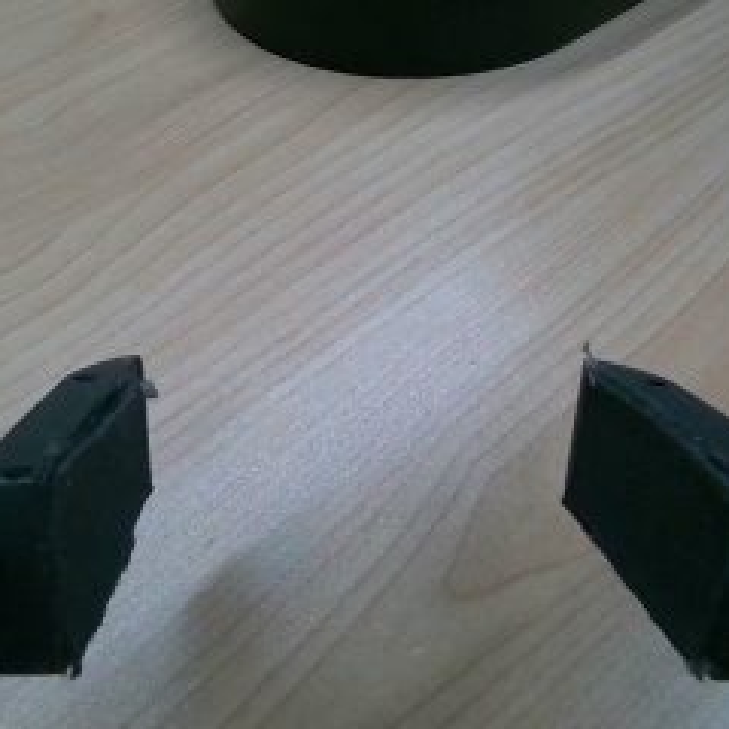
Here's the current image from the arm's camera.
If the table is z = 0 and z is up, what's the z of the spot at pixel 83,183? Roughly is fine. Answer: 0 centimeters
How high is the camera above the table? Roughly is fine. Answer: 12 centimeters
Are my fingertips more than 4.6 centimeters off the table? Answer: no
